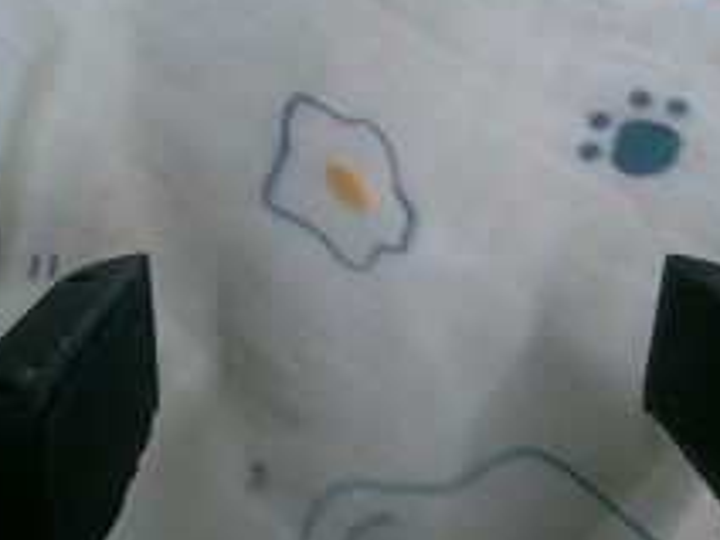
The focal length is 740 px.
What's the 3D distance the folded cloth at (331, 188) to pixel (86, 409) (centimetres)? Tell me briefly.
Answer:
About 6.6 cm, straight-line.
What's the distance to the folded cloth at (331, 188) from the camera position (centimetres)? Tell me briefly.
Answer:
Approximately 13.0 cm.
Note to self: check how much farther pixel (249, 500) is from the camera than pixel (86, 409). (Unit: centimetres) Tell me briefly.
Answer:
Looks like 4.7 cm.
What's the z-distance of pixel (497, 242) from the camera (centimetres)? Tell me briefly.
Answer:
12.6 cm.
